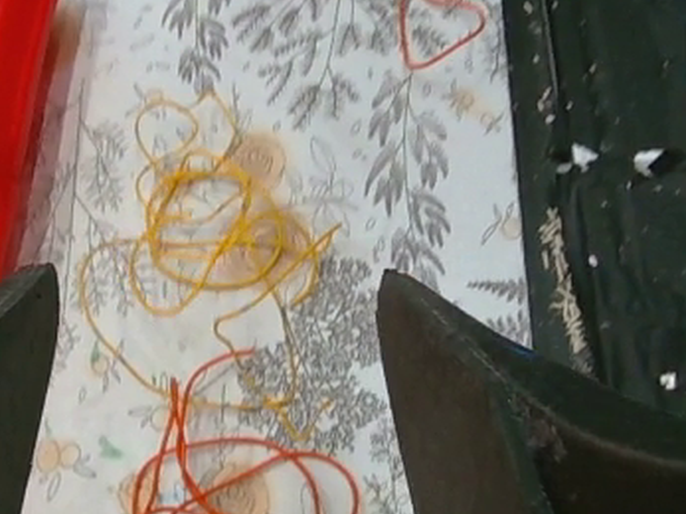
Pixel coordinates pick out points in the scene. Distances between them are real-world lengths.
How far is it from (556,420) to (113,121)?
0.33 metres

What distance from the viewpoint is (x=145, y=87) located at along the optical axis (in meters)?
0.37

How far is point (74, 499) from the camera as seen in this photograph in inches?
12.27

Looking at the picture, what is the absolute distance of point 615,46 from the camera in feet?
1.20

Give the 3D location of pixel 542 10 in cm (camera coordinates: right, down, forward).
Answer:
(9.3, -11.6, 37.4)

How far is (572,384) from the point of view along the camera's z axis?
0.10m

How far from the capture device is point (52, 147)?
36.6 cm

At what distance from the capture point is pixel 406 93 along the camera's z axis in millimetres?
362

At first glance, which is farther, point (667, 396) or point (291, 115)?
point (291, 115)

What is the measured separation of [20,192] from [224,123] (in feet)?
0.33

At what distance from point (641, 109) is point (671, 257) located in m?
0.07

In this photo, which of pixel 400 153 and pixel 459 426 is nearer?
pixel 459 426

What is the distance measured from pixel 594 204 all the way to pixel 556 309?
0.05m

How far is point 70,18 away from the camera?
39.1cm

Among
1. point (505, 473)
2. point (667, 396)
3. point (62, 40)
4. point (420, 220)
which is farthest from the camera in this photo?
point (62, 40)

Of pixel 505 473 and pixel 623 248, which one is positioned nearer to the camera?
pixel 505 473

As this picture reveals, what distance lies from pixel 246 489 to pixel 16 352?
20.8 cm

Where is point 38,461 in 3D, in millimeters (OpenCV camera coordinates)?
(-128, 86, 317)

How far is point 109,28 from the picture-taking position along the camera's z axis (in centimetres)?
38.7

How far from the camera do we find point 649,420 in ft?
0.28

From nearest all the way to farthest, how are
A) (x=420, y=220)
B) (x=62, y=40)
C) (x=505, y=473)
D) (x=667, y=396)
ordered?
(x=505, y=473) → (x=667, y=396) → (x=420, y=220) → (x=62, y=40)

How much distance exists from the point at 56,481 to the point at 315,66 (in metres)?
0.22

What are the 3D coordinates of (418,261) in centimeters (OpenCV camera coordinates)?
(3.0, 0.2, 33.5)
